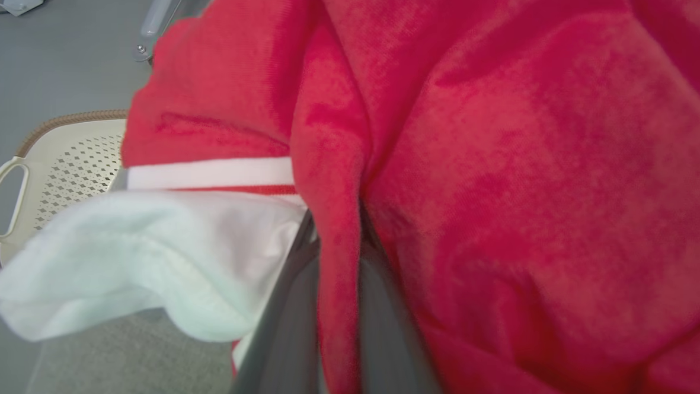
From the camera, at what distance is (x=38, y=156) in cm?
41.3

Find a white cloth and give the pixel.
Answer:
(142, 259)

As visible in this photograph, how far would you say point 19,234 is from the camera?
1.183 ft

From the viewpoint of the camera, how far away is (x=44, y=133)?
41.2 centimetres

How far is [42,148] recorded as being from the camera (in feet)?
1.373

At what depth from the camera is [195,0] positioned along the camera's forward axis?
562mm

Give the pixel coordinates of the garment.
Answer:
(529, 188)

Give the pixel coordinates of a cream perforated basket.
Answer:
[54, 158]

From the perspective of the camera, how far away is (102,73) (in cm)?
64.5
